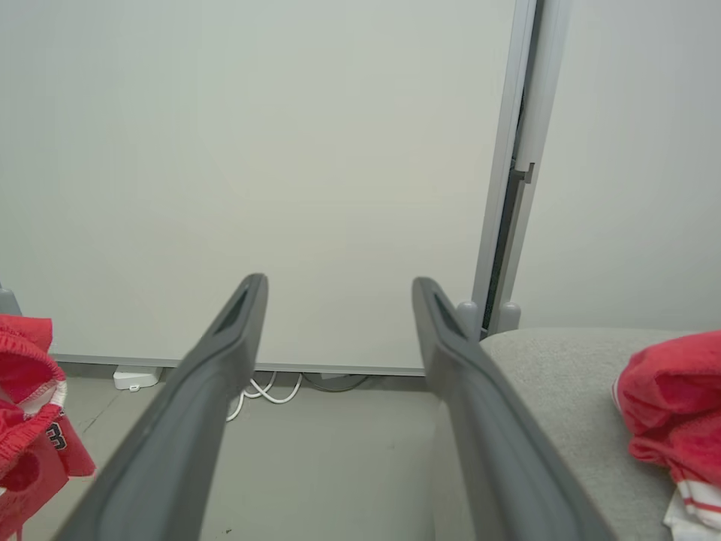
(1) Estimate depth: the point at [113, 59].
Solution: About 22 in
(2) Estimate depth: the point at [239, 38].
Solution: About 21 in
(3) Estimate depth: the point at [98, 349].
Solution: About 31 in
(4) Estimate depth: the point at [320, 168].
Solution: About 24 in
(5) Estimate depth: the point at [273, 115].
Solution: About 23 in
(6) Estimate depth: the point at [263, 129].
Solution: About 23 in
